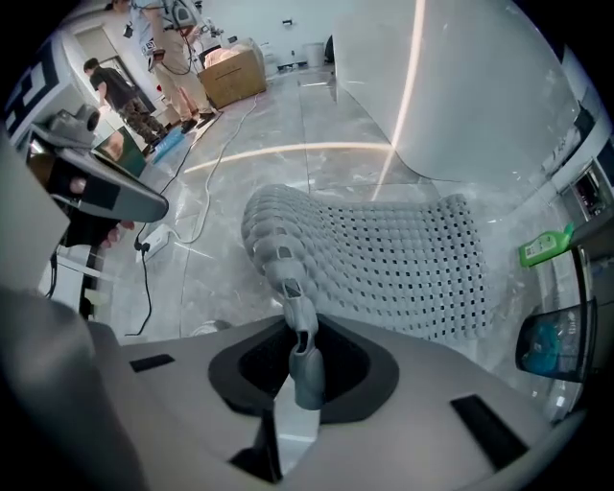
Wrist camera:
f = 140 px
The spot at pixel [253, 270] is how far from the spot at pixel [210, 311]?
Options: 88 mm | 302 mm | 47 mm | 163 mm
163 mm
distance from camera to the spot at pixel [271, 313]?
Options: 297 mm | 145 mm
297 mm
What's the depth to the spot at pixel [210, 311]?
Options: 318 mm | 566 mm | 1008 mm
318 mm
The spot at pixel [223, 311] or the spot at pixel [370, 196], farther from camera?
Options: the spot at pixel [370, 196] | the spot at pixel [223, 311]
the spot at pixel [370, 196]
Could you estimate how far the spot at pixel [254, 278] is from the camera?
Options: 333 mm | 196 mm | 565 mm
333 mm
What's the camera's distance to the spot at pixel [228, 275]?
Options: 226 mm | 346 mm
346 mm
